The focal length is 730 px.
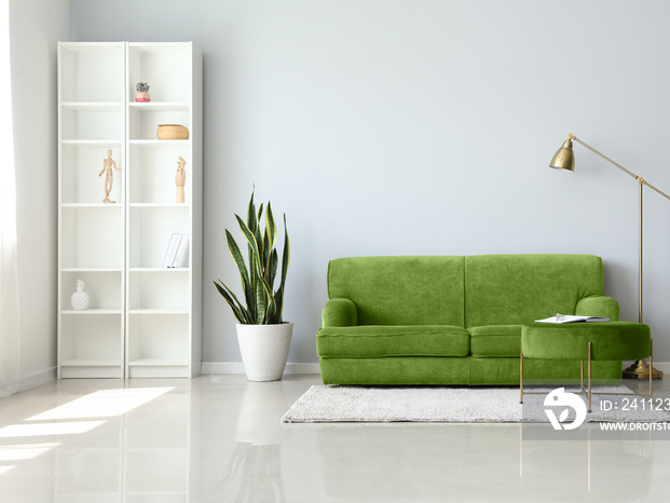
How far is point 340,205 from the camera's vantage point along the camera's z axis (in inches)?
208

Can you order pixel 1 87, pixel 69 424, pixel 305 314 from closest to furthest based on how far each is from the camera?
1. pixel 69 424
2. pixel 1 87
3. pixel 305 314

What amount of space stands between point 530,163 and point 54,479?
150 inches

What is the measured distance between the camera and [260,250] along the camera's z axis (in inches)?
193

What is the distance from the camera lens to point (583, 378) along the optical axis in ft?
14.0

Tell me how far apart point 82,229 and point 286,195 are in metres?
1.53

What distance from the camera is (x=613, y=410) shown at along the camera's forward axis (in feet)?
11.7

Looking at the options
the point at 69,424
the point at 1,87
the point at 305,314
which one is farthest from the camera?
the point at 305,314

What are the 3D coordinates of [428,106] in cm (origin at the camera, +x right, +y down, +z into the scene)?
(68, -105, 524)

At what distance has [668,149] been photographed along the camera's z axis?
5.07m

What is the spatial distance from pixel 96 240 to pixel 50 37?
4.79 feet

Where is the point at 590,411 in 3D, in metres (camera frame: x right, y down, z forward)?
(1.26, 0.79, 3.54)

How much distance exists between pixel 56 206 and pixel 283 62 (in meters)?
1.93

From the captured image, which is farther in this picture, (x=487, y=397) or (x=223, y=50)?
(x=223, y=50)

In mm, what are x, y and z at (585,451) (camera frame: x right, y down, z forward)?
(985, 787, 2835)

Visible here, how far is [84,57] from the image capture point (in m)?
5.39

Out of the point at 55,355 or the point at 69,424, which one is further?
the point at 55,355

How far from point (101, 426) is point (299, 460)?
120 centimetres

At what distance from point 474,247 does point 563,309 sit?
2.51 ft

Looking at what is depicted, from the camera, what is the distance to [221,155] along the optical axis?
5.36 metres

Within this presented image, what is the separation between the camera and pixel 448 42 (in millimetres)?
5225

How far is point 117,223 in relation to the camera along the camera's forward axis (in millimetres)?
5386

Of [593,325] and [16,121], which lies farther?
[16,121]
